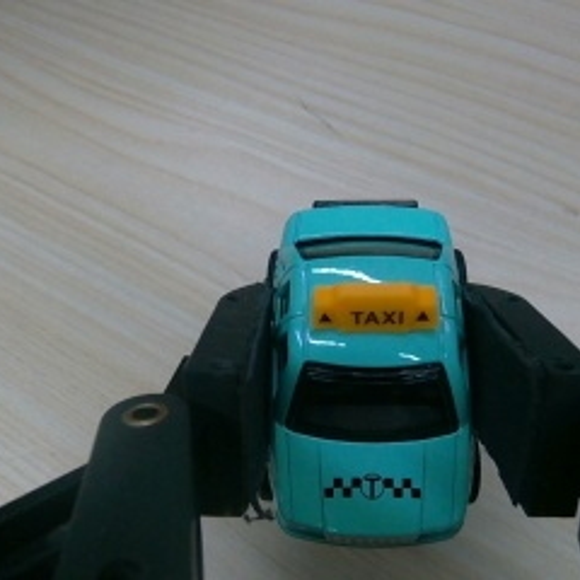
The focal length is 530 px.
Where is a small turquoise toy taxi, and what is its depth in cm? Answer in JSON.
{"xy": [370, 373], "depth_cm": 8.0}
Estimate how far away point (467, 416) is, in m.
0.080
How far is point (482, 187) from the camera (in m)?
0.172
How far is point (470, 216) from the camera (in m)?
0.167
